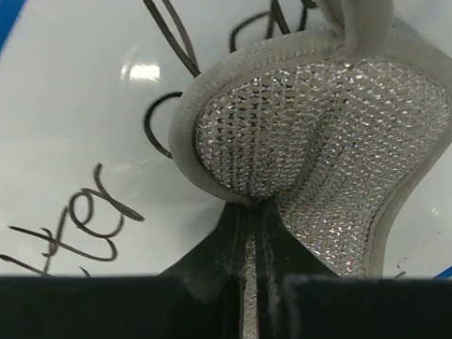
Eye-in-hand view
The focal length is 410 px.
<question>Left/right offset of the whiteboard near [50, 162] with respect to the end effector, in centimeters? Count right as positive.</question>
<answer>-6.7</answer>
